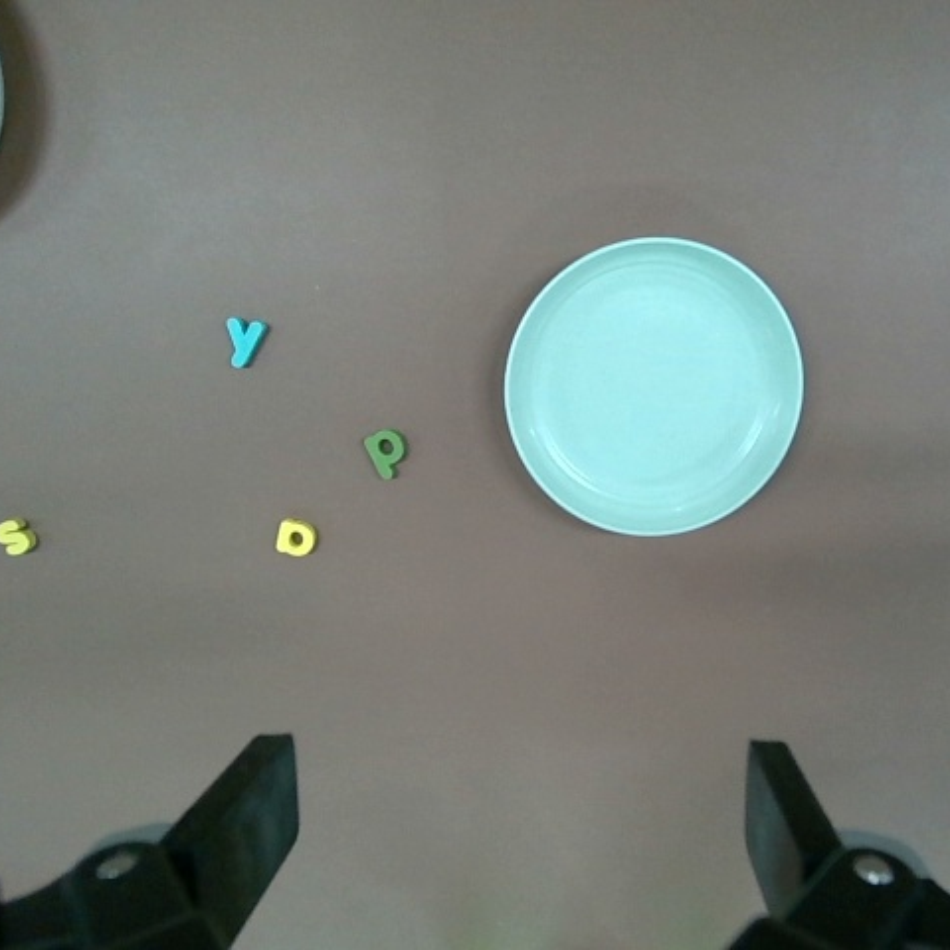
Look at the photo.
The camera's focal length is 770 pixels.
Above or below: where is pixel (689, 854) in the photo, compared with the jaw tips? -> below
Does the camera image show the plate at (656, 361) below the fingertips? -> no
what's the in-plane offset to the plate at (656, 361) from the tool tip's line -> right: 6.7 cm, then up: 9.7 cm
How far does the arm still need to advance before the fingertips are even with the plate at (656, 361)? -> roughly 37.4 cm
